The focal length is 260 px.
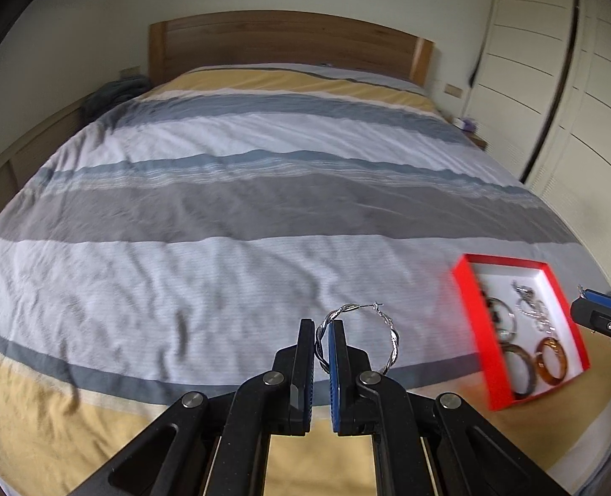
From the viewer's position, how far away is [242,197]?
0.383m

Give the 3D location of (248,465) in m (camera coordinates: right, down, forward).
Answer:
(-0.012, 0.043, 0.037)

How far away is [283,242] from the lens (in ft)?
1.048

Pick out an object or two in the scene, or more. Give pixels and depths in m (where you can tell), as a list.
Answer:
- amber ring (550, 355)
- twisted silver hoop earring (389, 340)
- striped bedspread (231, 209): 0.361 m
- red box (471, 310): 0.261 m
- wooden headboard (290, 41): 1.204 m

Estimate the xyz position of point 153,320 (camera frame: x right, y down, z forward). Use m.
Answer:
(-0.155, 0.071, 0.224)

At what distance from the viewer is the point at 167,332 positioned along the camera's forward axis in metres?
0.218

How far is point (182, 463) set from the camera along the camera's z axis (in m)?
0.037

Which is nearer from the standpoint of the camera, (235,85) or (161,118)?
(161,118)

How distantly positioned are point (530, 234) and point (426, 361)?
1.494 feet

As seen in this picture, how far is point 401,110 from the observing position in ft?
3.413

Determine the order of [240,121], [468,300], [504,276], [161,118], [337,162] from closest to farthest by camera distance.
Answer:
[468,300], [504,276], [337,162], [240,121], [161,118]

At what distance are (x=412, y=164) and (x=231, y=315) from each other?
0.526 metres

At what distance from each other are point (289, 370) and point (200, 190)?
0.381 meters

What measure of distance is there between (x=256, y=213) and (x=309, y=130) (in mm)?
395

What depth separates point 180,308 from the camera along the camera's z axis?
0.239 metres

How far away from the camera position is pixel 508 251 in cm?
35.9

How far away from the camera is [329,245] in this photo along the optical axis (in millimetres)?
322

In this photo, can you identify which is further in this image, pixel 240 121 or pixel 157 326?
pixel 240 121
